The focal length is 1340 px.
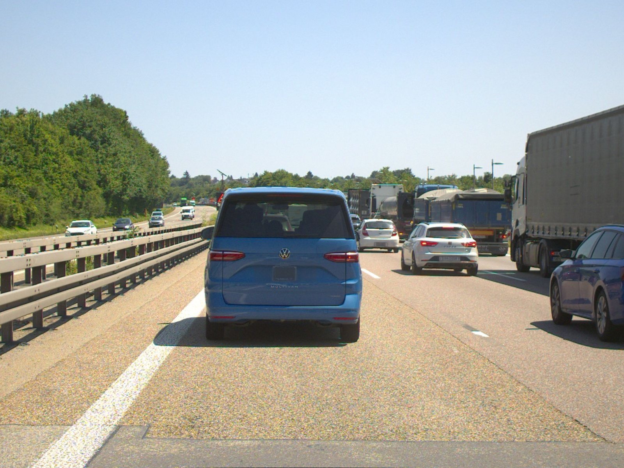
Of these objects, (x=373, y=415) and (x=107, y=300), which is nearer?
(x=373, y=415)

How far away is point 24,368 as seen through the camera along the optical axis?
13117 millimetres

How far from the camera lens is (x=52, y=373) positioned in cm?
1272

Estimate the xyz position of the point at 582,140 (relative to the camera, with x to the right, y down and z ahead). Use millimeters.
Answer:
(6604, -2267, 32759)

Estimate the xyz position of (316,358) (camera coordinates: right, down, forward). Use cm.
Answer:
(4, 134, 1444)

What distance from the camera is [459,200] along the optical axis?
185 ft

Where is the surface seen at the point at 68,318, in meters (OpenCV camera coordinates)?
(-3.47, 1.19, 19.03)

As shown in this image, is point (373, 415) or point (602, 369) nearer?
point (373, 415)

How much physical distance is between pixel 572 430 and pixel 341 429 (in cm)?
169

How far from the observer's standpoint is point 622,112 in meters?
29.3

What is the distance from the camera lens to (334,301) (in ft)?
50.0

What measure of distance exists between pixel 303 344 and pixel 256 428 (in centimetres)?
607

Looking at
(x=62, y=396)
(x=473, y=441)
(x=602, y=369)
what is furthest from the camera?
(x=602, y=369)

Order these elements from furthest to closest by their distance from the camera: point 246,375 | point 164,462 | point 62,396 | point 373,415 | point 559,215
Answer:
point 559,215, point 246,375, point 62,396, point 373,415, point 164,462

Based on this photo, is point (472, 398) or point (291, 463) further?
point (472, 398)

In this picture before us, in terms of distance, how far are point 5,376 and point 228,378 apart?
2108mm

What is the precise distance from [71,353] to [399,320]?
643cm

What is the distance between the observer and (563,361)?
14.4 m

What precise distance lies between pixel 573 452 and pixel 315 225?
7070 millimetres

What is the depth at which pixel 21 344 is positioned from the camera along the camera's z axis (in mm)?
15314

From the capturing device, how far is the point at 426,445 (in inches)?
359

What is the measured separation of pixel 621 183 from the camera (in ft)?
95.7

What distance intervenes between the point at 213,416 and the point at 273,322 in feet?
16.2
